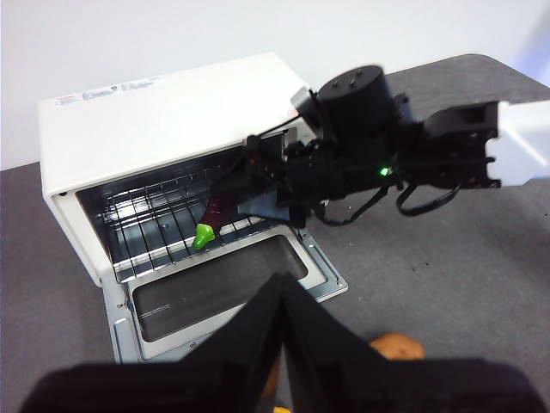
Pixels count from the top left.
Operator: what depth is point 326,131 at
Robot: 38.2 cm
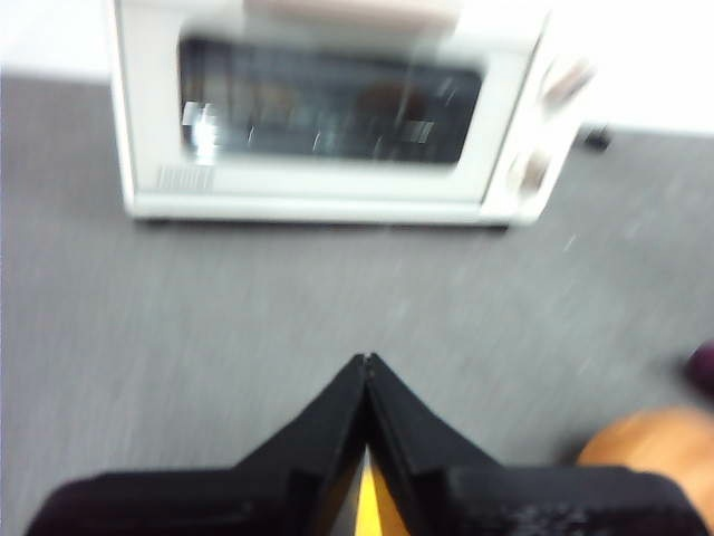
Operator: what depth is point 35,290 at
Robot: 34.3 cm
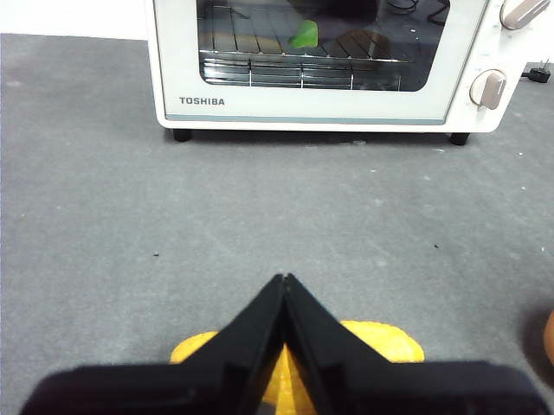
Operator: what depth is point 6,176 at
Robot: 34.3 cm
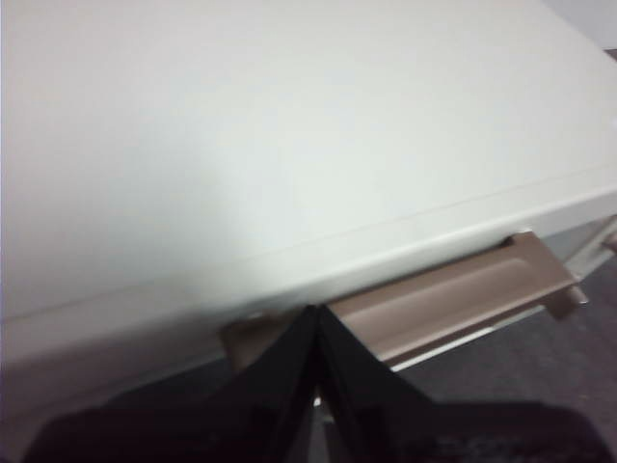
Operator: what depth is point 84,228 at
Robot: 13.3 cm
